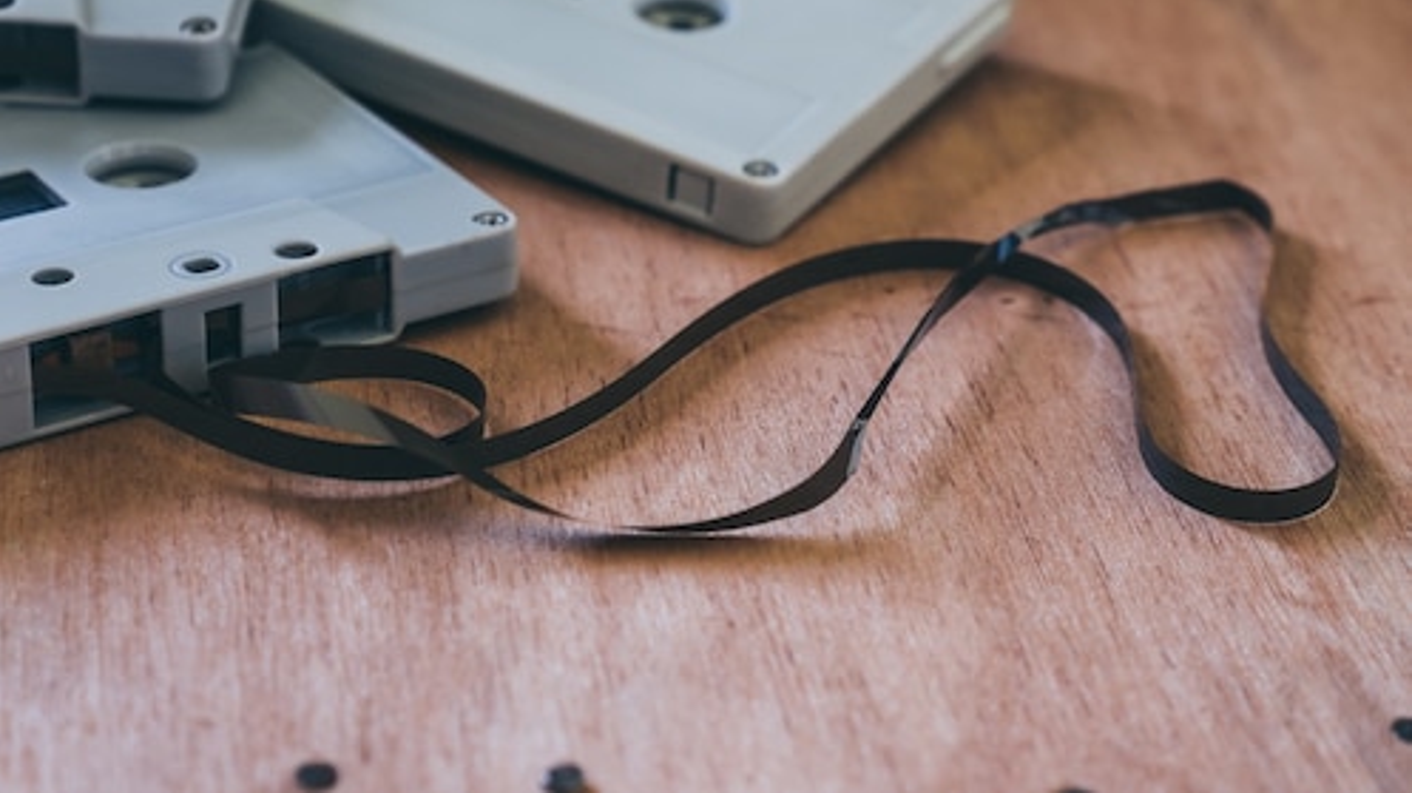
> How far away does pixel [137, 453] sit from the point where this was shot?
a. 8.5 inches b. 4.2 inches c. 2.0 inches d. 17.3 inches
d. 17.3 inches
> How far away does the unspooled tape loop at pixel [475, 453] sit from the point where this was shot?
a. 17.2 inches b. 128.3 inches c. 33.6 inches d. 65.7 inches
a. 17.2 inches
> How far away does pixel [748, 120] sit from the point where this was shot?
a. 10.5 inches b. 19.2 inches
b. 19.2 inches
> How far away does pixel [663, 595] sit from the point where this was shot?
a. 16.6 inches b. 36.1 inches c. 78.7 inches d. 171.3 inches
a. 16.6 inches
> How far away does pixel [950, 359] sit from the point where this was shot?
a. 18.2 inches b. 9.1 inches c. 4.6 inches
a. 18.2 inches
